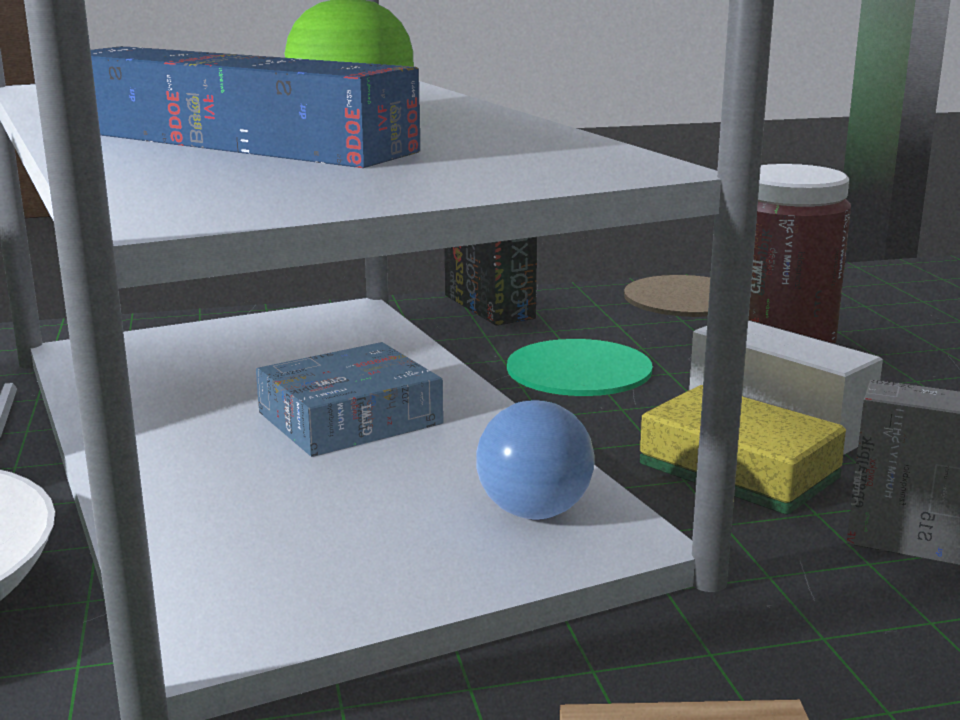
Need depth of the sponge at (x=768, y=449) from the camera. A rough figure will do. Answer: ~60 cm
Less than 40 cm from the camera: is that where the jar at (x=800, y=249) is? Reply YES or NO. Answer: NO
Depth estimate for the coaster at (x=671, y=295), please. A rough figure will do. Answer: ~94 cm
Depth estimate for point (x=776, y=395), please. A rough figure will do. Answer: ~68 cm
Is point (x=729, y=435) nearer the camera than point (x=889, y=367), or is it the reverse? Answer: point (x=729, y=435)
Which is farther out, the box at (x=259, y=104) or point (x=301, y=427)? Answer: point (x=301, y=427)
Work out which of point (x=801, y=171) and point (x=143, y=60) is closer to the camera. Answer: point (x=143, y=60)
